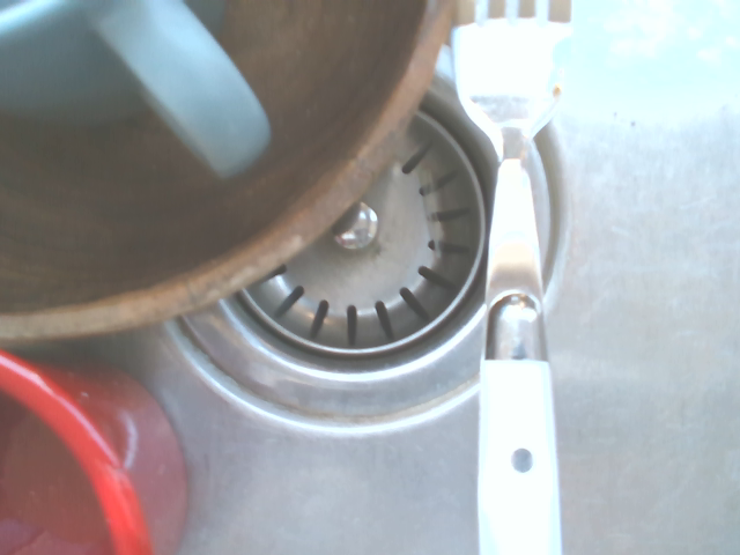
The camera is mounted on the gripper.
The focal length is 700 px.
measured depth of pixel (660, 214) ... 8.1 inches
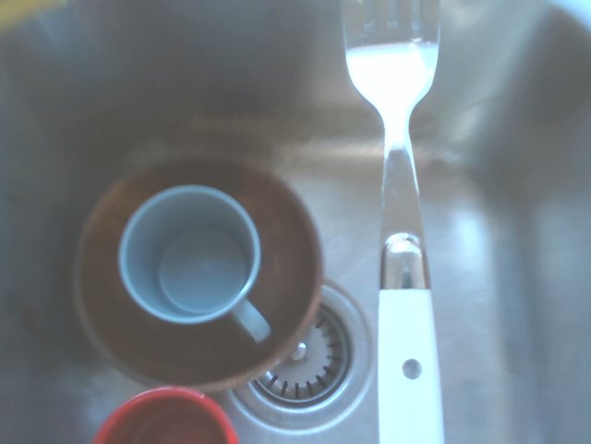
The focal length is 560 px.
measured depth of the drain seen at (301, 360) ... 18.3 inches
